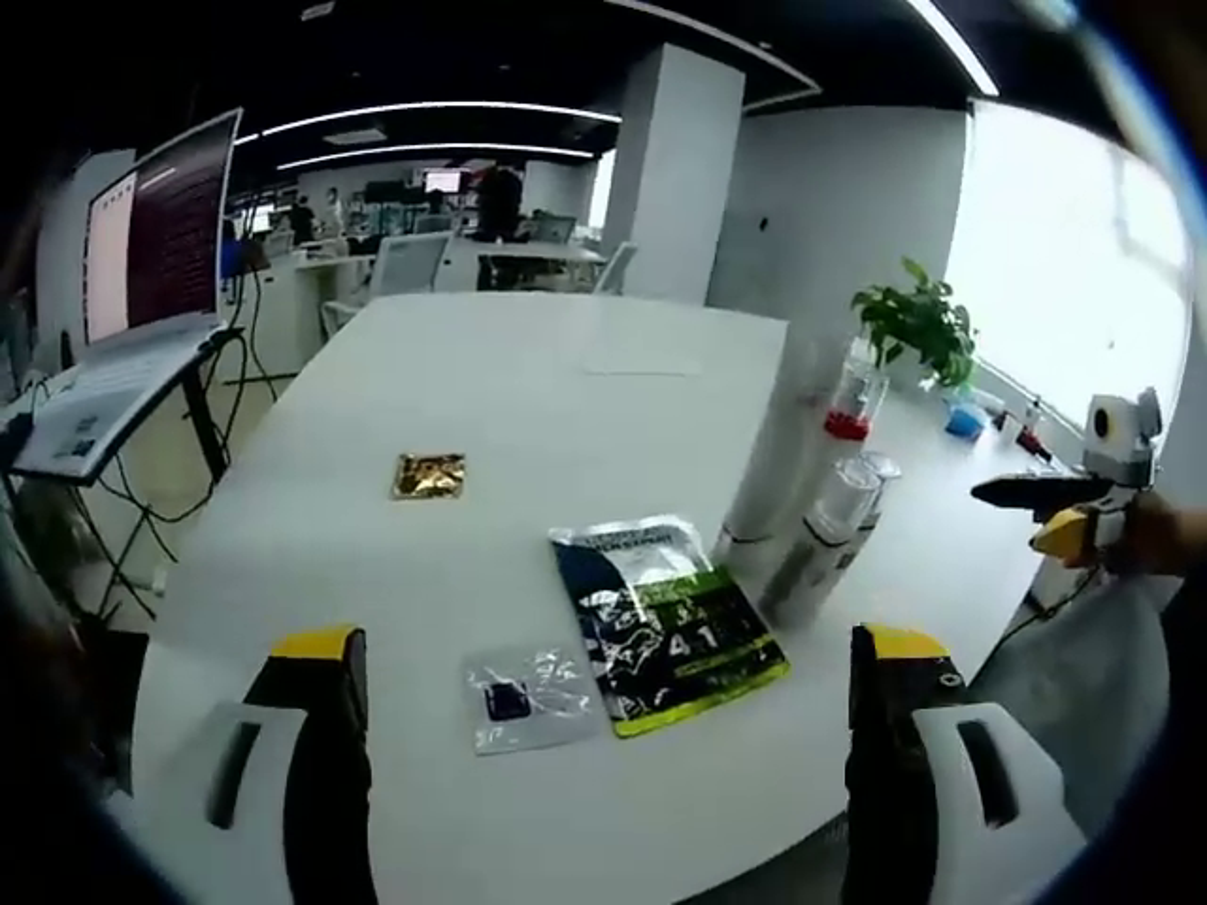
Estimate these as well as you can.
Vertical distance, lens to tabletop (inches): 8.4
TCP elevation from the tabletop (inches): 4.1
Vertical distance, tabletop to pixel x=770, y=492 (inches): 3.0
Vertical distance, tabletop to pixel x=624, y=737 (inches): 0.0
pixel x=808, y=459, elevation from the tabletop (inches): 4.0
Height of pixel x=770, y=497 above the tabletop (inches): 2.8
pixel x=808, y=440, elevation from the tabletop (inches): 4.5
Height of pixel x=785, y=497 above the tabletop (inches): 2.9
